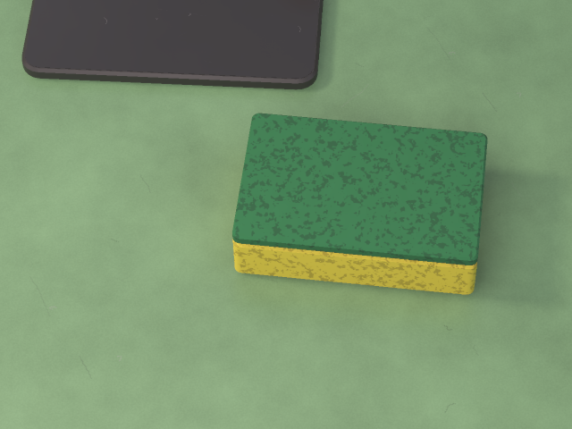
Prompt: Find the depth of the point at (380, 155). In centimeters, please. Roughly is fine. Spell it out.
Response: Eighty-nine centimetres

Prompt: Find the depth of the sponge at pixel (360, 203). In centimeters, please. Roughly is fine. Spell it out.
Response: Eighty-eight centimetres

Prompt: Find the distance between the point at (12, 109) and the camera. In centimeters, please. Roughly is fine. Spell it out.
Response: Ninety-five centimetres

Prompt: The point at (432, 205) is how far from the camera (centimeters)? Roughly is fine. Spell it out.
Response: Eighty-seven centimetres

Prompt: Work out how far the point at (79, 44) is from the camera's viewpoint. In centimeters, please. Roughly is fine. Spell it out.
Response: Ninety-seven centimetres

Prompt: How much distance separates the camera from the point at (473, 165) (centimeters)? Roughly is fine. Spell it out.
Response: Eighty-nine centimetres

